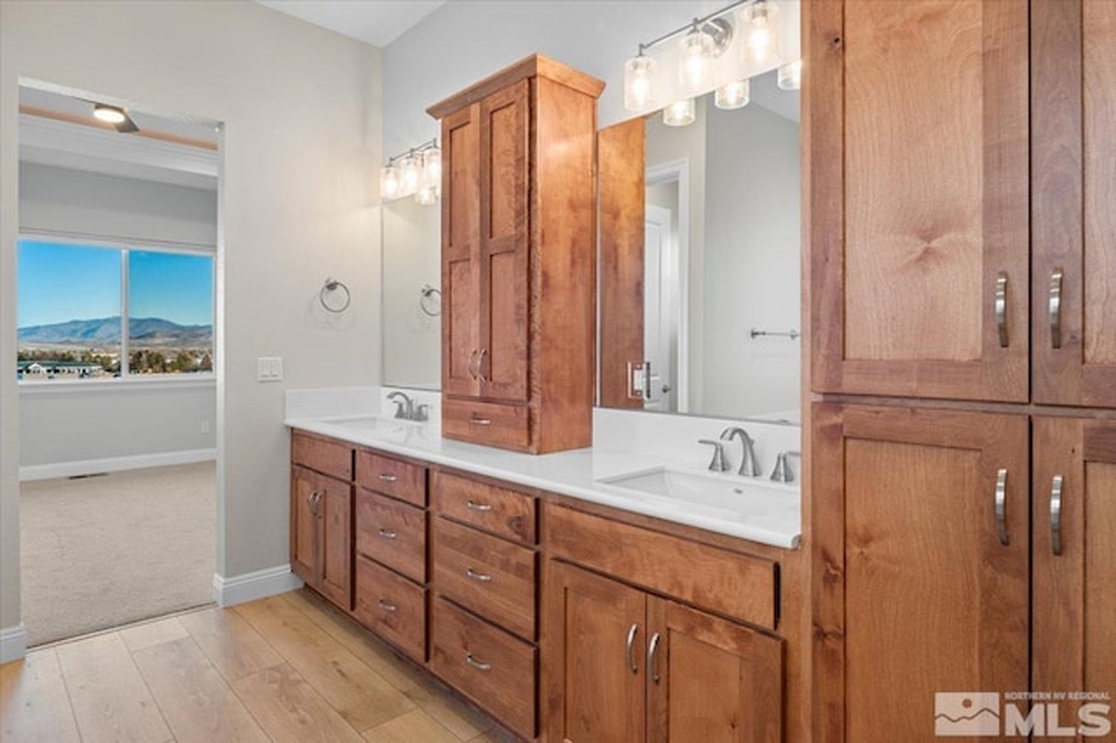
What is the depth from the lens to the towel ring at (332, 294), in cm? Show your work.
Edges: (334, 279), (334, 313)
True size parallel to the image plane ≈ 19.4 cm
Size in the image = 313 - 279 = 34 px
Focal length ≈ 620 px
Distance = focal length * true size / size in the image = 620 * 19.4 / 34 = 353.8 cm
